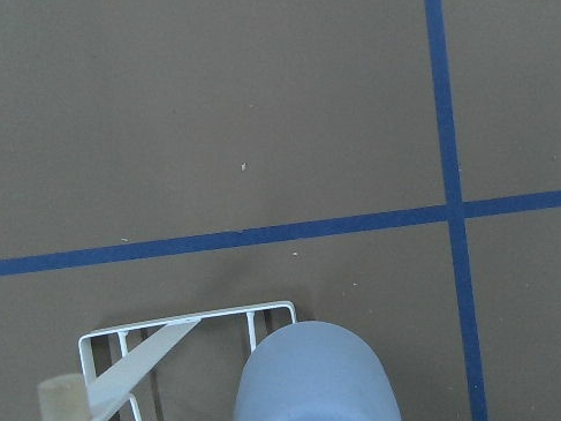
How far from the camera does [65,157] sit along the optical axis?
1.124 ft

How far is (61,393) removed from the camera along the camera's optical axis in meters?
0.164

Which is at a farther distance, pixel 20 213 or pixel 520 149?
pixel 20 213

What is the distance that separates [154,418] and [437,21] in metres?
0.301

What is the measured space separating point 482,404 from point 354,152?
175mm

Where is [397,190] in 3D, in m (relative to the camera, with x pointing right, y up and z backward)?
(0.073, 0.012, -0.328)

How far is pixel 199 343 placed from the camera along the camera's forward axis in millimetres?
334

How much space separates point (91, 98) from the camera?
0.342 meters

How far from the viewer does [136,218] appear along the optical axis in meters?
0.339

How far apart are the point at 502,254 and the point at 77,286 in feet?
0.872

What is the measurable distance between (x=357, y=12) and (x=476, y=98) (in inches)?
3.53

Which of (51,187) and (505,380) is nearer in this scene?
(505,380)

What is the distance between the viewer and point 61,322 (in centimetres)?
34.2

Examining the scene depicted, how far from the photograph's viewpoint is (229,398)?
332 millimetres

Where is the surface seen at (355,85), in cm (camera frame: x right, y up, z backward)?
(4.6, 7.6, -33.0)

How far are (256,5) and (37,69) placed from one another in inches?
5.61

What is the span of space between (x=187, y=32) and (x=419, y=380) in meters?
0.259

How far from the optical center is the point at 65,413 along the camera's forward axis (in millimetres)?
162

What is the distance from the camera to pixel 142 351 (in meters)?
0.253

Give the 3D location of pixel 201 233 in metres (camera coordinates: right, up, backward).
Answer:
(-0.049, -0.014, -0.336)

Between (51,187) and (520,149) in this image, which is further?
(51,187)
